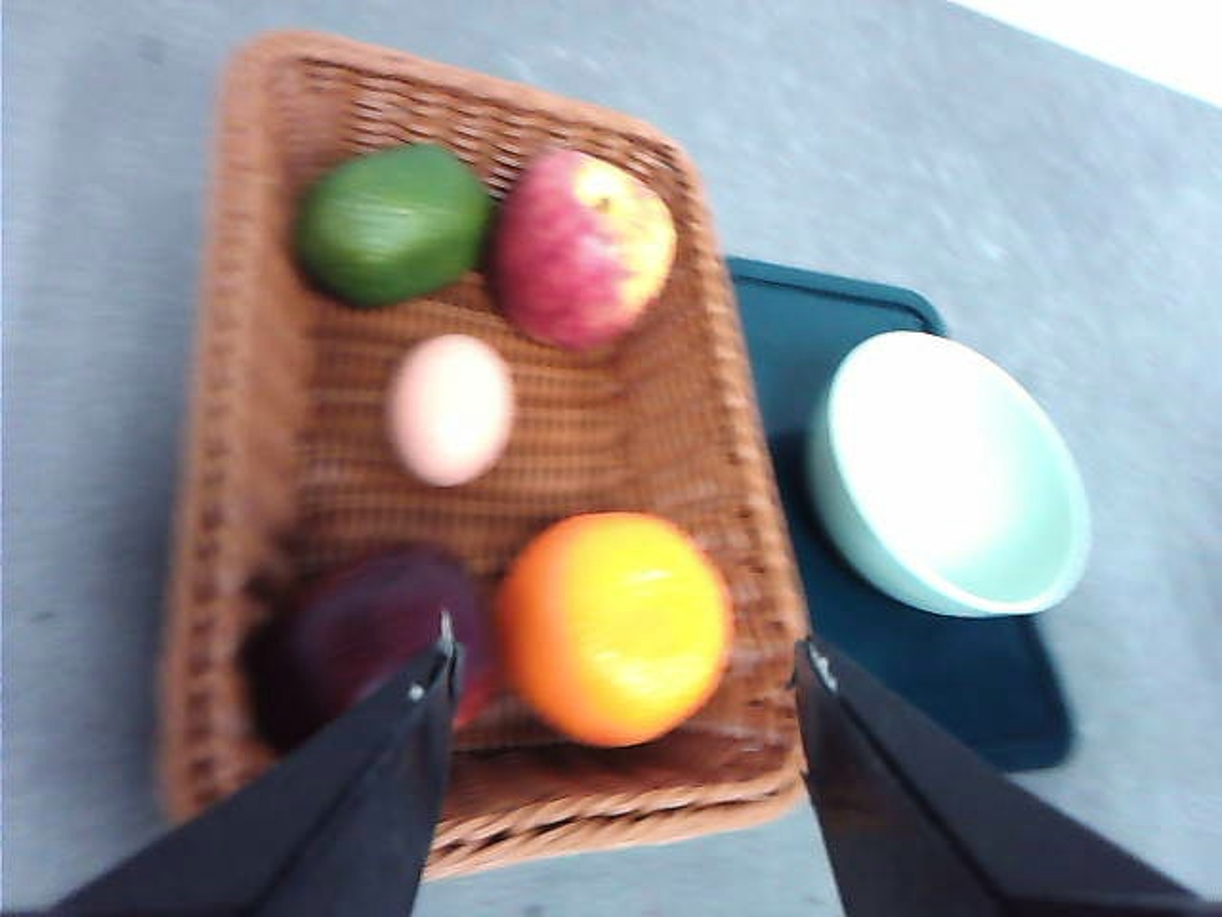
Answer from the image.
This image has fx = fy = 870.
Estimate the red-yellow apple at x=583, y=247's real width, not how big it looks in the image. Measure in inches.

About 2.7 inches.

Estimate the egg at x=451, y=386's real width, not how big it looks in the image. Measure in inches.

About 1.7 inches.

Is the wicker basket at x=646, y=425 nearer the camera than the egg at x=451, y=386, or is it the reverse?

The egg.

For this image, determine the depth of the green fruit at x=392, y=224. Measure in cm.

About 31.6 centimetres.

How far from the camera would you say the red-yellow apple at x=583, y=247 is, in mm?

About 330 millimetres.

